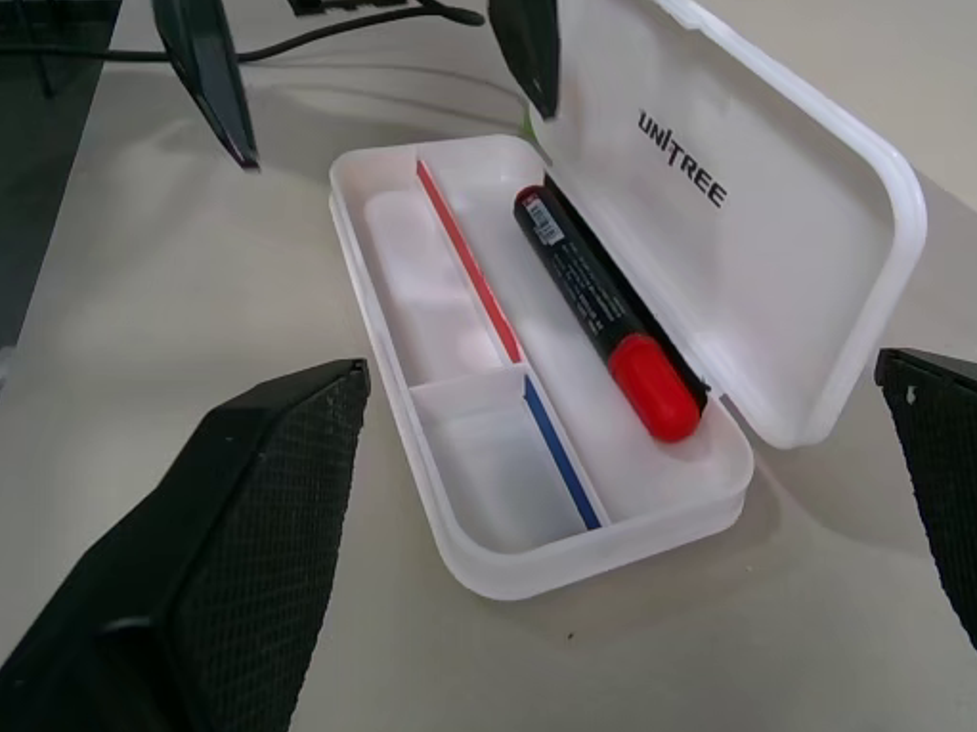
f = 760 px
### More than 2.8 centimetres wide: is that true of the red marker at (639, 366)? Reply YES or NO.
NO

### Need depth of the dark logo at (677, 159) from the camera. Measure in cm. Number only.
21.5

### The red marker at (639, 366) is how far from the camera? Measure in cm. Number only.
21.0

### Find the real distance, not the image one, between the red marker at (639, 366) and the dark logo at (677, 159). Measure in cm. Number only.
6.0

